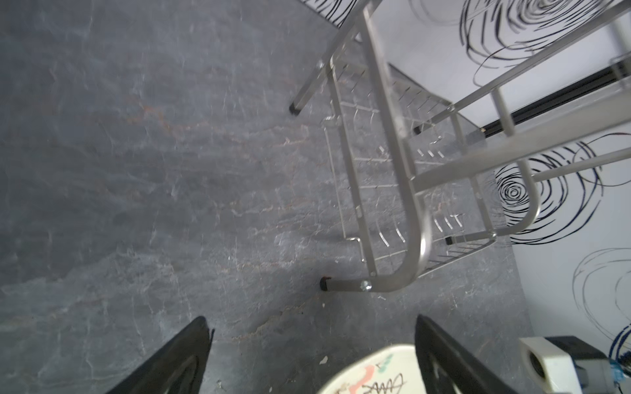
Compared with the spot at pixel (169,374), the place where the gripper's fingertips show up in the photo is higher.
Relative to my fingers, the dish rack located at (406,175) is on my right.
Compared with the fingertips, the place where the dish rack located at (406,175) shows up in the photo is higher.
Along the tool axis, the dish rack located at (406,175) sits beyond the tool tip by 0.090 m.
